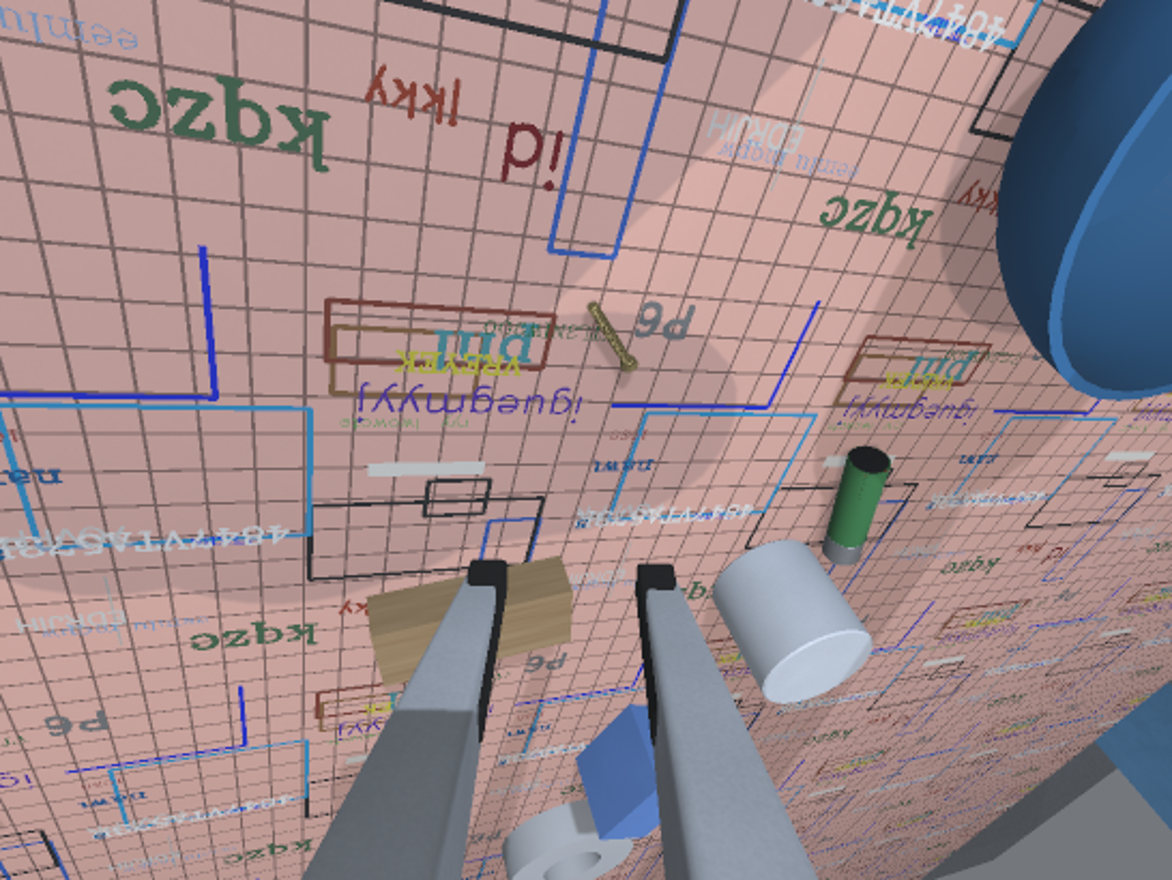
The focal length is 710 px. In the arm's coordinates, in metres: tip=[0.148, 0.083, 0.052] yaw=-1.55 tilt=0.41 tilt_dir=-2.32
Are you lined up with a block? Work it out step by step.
Block: pixel (426, 606)
Spot straight below the gripper: (508, 403)
Error right in the picture ≈ -0.030 m
Error up in the picture ≈ -0.066 m
Picture right, in the arm's axes = (cos(yaw), sin(yaw)) = (cos(-1.55), sin(-1.55)) = (0.021, -1.000)
Picture up, in the arm's axes = (-sin(yaw), cos(yaw)) = (1.000, 0.021)
Move = error right × picture right + error up × picture up = -0.030 × (0.021, -1.000) + (-0.066) × (1.000, 0.021) = (-0.067, 0.029) m
Target = tip + move = (0.148, 0.083) + (-0.067, 0.029) = (0.081, 0.112) m
Distance to move = √((-0.067)² + 0.029²) = 0.073 m
Lined up (within 0.02 m)? 0.073 ≥ 0.02, so no
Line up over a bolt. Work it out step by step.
Bolt: pixel (612, 338)
Spot straight below the gripper: (508, 403)
Error right in the picture ≈ 0.026 m
Error up in the picture ≈ 0.018 m
Picture right, in the arm's axes = (cos(yaw), sin(yaw)) = (cos(-1.55), sin(-1.55)) = (0.021, -1.000)
Picture up, in the arm's axes = (-sin(yaw), cos(yaw)) = (1.000, 0.021)
Move = error right × picture right + error up × picture up = 0.026 × (0.021, -1.000) + 0.018 × (1.000, 0.021) = (0.019, -0.026) m
Target = tip + move = (0.148, 0.083) + (0.019, -0.026) = (0.167, 0.057) m
Distance to move = √(0.019² + (-0.026)²) = 0.032 m
Lined up before the move (within 0.02 m)? 0.032 ≥ 0.02, so no
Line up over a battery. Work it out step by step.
Battery: pixel (855, 503)
Spot straight below the gripper: (508, 403)
Error right in the picture ≈ 0.118 m
Error up in the picture ≈ -0.058 m
Picture right, in the arm's axes = (cos(yaw), sin(yaw)) = (cos(-1.55), sin(-1.55)) = (0.021, -1.000)
Picture up, in the arm's axes = (-sin(yaw), cos(yaw)) = (1.000, 0.021)
Move = error right × picture right + error up × picture up = 0.118 × (0.021, -1.000) + (-0.058) × (1.000, 0.021) = (-0.056, -0.119) m
Target = tip + move = (0.148, 0.083) + (-0.056, -0.119) = (0.092, -0.036) m
Distance to move = √((-0.056)² + (-0.119)²) = 0.132 m
Lined up before the move (within 0.02 m)? 0.132 ≥ 0.02, so no
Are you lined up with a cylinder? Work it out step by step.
Cylinder: pixel (790, 621)
Spot straight below the gripper: (508, 403)
Error right in the picture ≈ 0.088 m
Error up in the picture ≈ -0.088 m
Picture right, in the arm's axes = (cos(yaw), sin(yaw)) = (cos(-1.55), sin(-1.55)) = (0.021, -1.000)
Picture up, in the arm's axes = (-sin(yaw), cos(yaw)) = (1.000, 0.021)
Move = error right × picture right + error up × picture up = 0.088 × (0.021, -1.000) + (-0.088) × (1.000, 0.021) = (-0.086, -0.090) m
Target = tip + move = (0.148, 0.083) + (-0.086, -0.090) = (0.062, -0.007) m
Distance to move = √((-0.086)² + (-0.090)²) = 0.124 m
Lined up (within 0.02 m)? 0.124 ≥ 0.02, so no
